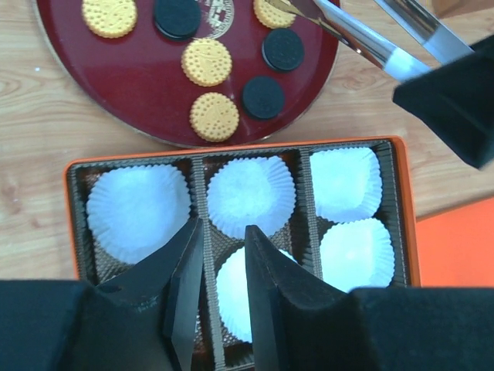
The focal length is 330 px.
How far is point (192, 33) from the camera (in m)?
0.33
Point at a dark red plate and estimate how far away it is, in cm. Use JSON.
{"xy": [126, 69], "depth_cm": 31.6}
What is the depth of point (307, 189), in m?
0.32
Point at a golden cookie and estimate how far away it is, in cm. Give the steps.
Location: (214, 112)
Endpoints: (191, 109), (237, 125)
Span in the image = √((237 - 191)² + (125 - 109)²) = 49 px
Real span ≈ 4.8 cm
Distance from the camera = focal length · real span / span in the image = 330 · 4.8 / 49 = 32.3 cm
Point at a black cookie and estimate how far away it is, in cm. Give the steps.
Location: (262, 94)
Endpoints: (241, 97), (284, 97)
Span in the image = 284 - 241 = 43 px
Real span ≈ 4.5 cm
Distance from the camera = focal length · real span / span in the image = 330 · 4.5 / 43 = 34.5 cm
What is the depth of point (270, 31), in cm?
35.6
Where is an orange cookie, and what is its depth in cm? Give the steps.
Location: (108, 25)
Endpoints: (83, 18), (137, 18)
Span in the image = 137 - 83 = 54 px
Real span ≈ 4.7 cm
Distance from the camera = focal length · real span / span in the image = 330 · 4.7 / 54 = 28.7 cm
